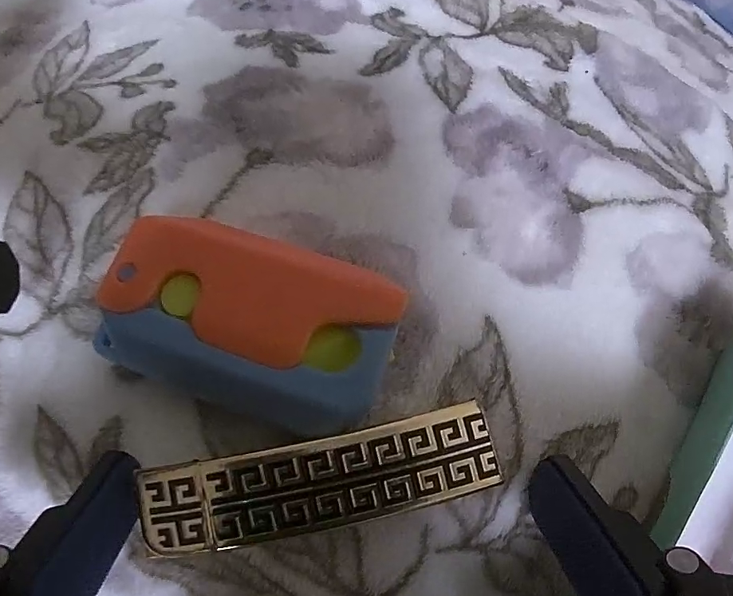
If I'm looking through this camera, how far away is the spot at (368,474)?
Approximately 9.9 cm.
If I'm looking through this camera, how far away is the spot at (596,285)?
Approximately 13.9 cm.
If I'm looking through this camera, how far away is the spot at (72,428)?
Approximately 10.9 cm.
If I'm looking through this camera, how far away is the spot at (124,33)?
Approximately 17.3 cm.
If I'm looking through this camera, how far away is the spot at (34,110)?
Approximately 15.3 cm.
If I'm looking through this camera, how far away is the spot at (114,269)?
Approximately 10.6 cm.
